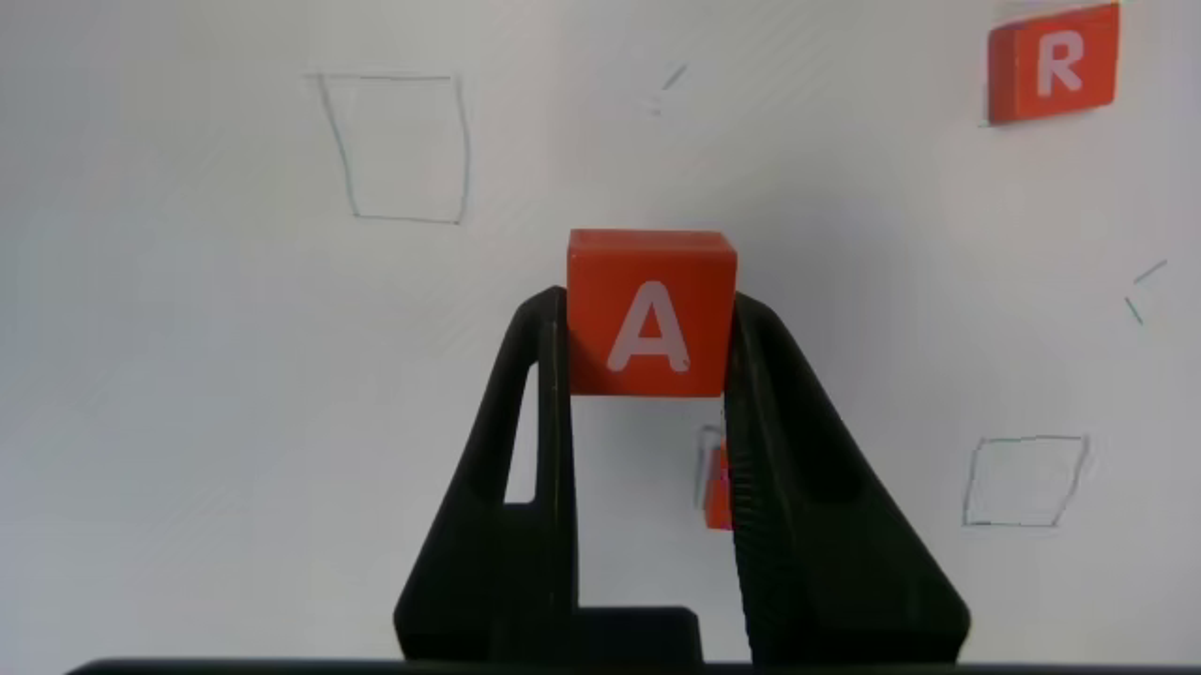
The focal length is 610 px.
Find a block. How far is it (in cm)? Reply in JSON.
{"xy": [648, 278], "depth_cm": 10.6}
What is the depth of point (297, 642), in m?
0.281
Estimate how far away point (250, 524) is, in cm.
26.3
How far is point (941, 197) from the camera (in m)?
0.211
